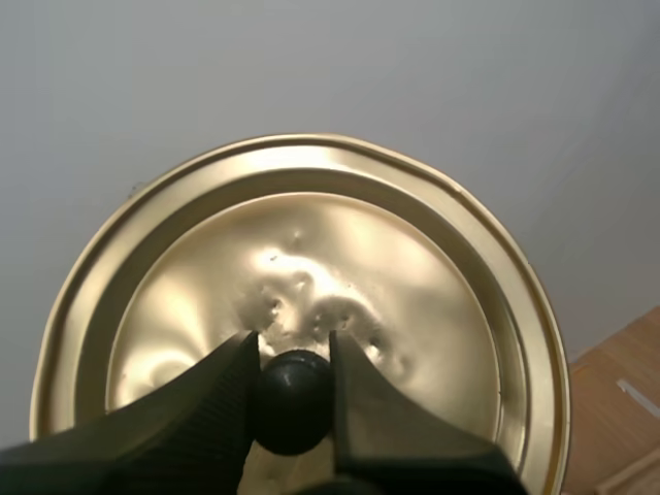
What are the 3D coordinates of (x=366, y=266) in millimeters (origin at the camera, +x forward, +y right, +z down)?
(140, 10, 8)

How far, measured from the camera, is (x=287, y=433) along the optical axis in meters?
0.109

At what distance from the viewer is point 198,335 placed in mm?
140

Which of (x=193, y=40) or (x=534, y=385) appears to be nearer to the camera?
(x=534, y=385)

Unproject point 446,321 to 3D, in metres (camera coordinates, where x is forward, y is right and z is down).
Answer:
(0.137, 0.037, 0.026)

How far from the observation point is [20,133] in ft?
0.820

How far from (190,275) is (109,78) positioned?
0.182 m

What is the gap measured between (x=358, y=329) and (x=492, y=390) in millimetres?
50

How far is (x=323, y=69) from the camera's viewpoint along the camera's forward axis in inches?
11.34

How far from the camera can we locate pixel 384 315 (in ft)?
0.452

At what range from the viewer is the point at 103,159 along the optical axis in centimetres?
27.1

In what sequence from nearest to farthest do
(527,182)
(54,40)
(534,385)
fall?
(534,385)
(54,40)
(527,182)

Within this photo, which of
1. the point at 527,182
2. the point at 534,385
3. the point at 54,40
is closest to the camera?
the point at 534,385

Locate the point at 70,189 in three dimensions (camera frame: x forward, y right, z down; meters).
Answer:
(0.273, -0.184, -0.038)

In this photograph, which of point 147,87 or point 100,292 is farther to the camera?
point 147,87

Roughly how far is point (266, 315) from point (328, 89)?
0.212 meters

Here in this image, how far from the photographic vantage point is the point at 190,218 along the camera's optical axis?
143 mm

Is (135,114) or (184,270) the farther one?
(135,114)

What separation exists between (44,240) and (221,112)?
0.156 meters

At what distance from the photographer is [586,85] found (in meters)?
0.382

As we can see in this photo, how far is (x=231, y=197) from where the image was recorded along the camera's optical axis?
0.471 feet

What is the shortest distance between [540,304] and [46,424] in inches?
6.54

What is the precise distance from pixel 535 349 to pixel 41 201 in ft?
1.015
